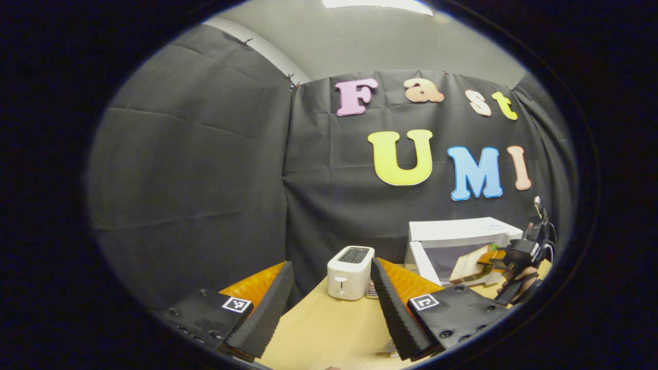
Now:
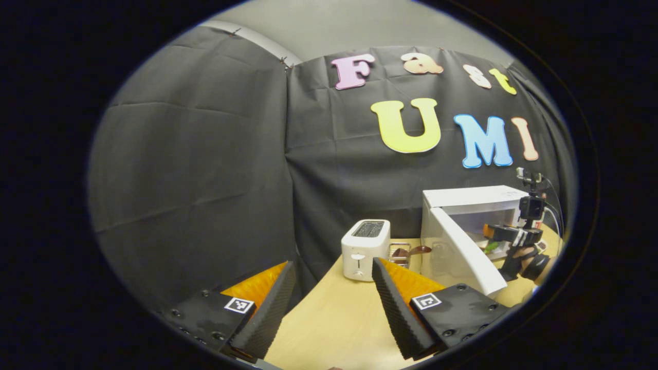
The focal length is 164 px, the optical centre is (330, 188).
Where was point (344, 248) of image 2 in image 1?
[329, 271]
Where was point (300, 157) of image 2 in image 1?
[297, 181]
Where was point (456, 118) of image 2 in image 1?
[450, 150]
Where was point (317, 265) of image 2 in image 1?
[304, 281]
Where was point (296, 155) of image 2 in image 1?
[293, 179]
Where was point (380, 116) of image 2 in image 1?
[375, 147]
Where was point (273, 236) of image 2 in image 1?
[265, 253]
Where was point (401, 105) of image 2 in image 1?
[397, 136]
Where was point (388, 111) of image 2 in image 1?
[384, 143]
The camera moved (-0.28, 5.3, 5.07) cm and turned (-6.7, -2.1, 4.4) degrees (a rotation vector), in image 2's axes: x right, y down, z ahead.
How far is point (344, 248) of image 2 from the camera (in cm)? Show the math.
Same point in image 1: (329, 271)
Lens distortion: too large to triangulate
Depth by eye ≈ 49.1 cm
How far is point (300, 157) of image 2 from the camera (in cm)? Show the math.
Same point in image 1: (297, 181)
Lens distortion: small
Corrected for the turn = (297, 181) rotated by (6.7, 2.1, -4.4) degrees = (302, 164)
Parallax in y = 164 - 157 = 7 px, too small to triangulate
Depth by eye ≈ 90.6 cm
